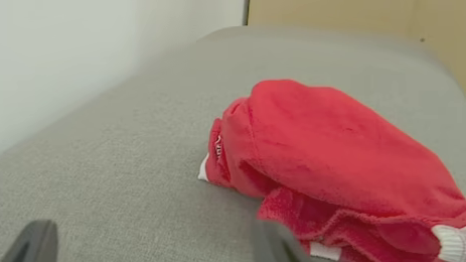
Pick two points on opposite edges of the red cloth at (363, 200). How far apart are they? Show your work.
Physical size ≈ 8.7 cm
Edge pixels: (336, 246), (404, 133)
Size in pixels = √((404 − 336)² + (246 − 133)²) = 132 px
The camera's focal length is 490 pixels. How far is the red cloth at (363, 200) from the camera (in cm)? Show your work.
Depth = focal length × physical size / size in pixels = 490 × 8.7 / 132 = 32.3 cm
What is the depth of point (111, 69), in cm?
92.5
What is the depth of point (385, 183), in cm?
30.0
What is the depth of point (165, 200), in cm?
39.2
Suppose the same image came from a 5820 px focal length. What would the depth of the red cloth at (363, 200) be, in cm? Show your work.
Depth = focal length × physical size / size in pixels = 5820 × 8.7 / 132 = 383.6 cm
